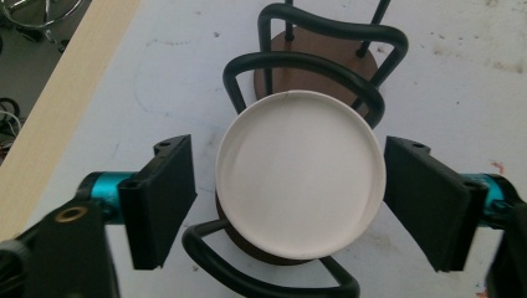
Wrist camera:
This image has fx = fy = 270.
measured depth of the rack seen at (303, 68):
90 millimeters.
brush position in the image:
No brush in this image.
